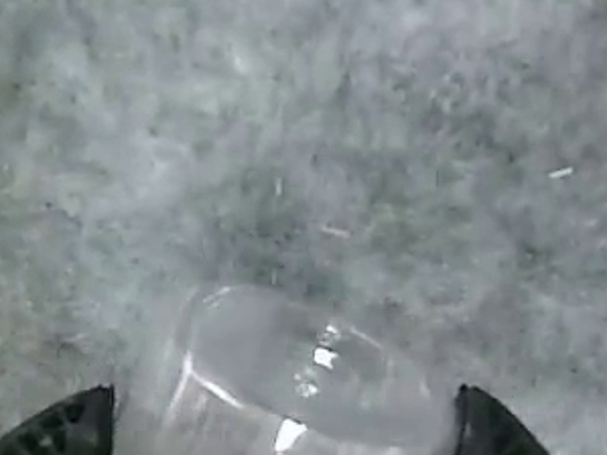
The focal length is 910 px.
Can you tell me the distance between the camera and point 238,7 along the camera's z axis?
0.14 m

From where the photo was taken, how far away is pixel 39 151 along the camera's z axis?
0.471 feet

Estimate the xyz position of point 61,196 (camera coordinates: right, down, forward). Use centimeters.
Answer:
(-3.9, -0.5, 14.4)

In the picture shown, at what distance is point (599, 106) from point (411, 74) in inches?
1.10

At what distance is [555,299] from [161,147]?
66 mm

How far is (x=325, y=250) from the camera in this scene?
145 mm

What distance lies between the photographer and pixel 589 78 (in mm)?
139

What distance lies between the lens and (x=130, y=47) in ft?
0.46

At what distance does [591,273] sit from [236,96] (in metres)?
0.06

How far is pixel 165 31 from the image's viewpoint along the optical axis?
14.0 cm

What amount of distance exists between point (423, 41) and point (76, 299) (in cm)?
6.8

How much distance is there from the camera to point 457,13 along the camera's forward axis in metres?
0.14

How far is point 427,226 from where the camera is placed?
0.470 ft

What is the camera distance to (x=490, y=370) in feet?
0.48

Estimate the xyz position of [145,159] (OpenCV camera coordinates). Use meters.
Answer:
(-0.025, -0.011, 0.143)

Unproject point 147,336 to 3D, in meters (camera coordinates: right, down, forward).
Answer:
(-0.026, 0.018, 0.148)

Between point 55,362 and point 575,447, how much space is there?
3.37 inches

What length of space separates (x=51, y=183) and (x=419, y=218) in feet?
0.19
